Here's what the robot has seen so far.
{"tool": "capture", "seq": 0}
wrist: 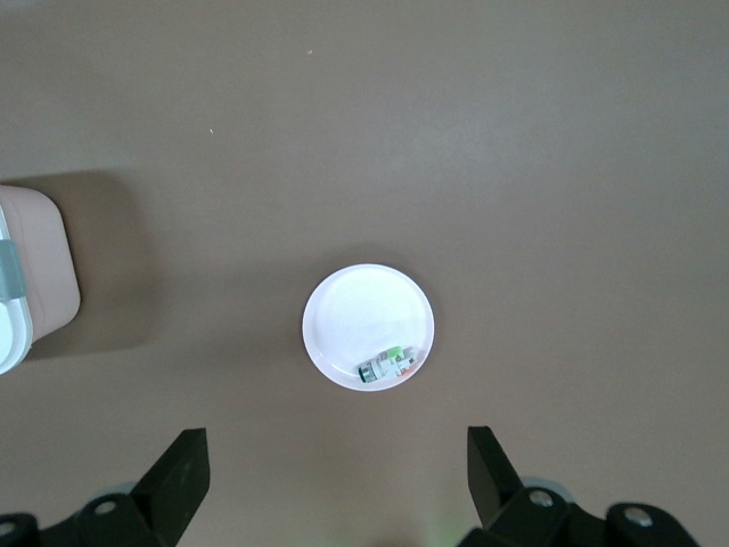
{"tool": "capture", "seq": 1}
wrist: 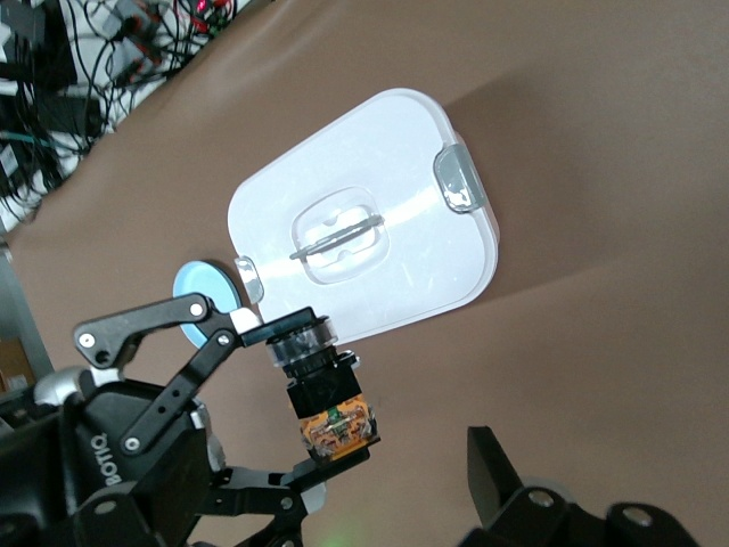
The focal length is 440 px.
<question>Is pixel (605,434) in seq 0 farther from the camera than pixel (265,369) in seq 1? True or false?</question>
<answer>false</answer>
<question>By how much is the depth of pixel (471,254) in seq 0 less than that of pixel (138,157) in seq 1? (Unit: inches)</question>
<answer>11.1 inches</answer>
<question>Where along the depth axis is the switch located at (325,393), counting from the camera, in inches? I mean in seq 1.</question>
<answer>8.0 inches</answer>
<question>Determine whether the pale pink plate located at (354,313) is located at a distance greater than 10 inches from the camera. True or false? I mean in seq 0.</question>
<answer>true</answer>
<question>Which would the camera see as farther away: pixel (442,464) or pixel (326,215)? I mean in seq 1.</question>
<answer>pixel (442,464)</answer>
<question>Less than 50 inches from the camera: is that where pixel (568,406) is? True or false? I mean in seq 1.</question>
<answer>true</answer>
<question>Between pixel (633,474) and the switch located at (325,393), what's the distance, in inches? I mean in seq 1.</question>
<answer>20.9 inches</answer>
